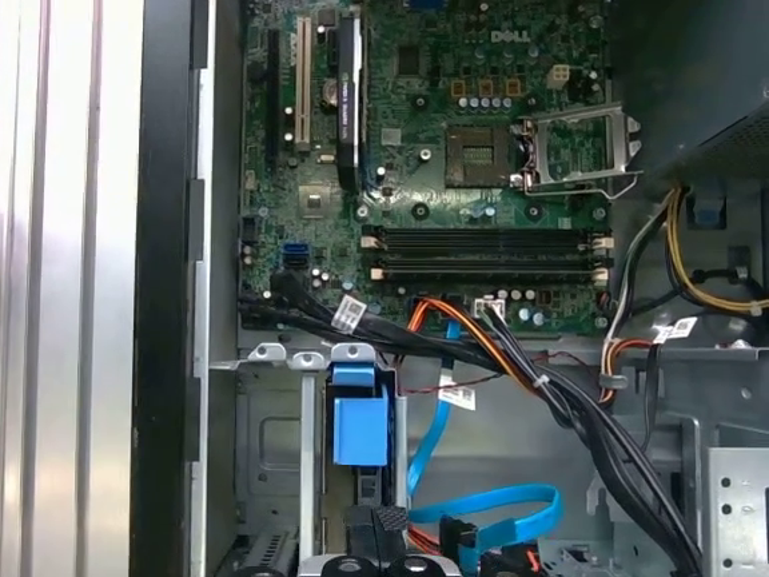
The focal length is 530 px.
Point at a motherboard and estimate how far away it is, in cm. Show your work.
Position in the image: (393, 180)
Endpoints: (243, 167), (600, 167)
Span in the image = 600 - 243 = 357 px
Physical span ≈ 23.7 cm
Distance = focal length * physical span / span in the image = 530 * 23.7 / 357 = 35.2 cm
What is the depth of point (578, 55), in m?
0.353
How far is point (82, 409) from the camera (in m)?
0.374
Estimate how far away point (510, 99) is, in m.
0.350
